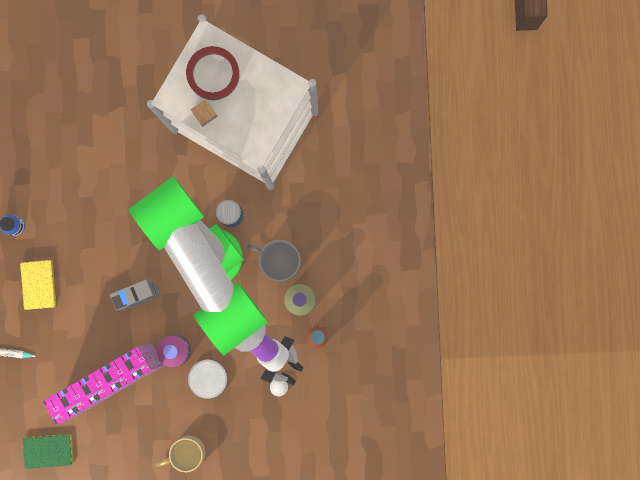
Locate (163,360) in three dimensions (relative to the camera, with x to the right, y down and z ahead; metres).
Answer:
(-0.335, 0.258, 3.726)

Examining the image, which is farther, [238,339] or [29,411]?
[29,411]

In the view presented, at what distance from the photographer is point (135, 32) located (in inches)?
152.05

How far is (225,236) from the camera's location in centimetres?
370.0

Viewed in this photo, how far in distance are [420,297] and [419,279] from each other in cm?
4.0

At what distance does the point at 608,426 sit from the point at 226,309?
1585 millimetres

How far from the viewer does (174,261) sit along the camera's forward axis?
3291mm

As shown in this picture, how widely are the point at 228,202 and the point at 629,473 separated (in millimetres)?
1461

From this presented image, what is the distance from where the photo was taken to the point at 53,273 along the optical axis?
3831mm

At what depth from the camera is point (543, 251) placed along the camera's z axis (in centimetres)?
455.1

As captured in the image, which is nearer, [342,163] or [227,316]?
[227,316]

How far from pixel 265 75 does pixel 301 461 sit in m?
0.94

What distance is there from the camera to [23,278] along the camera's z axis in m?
3.81

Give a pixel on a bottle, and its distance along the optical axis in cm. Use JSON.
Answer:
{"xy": [317, 336], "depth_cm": 369.3}

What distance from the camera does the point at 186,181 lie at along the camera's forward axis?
3.85 metres

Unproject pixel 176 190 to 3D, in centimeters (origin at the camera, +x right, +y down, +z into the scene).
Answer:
(-26.7, -9.2, 324.7)

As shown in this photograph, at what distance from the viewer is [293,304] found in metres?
3.71

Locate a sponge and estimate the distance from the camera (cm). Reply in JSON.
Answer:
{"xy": [38, 284], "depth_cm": 380.7}
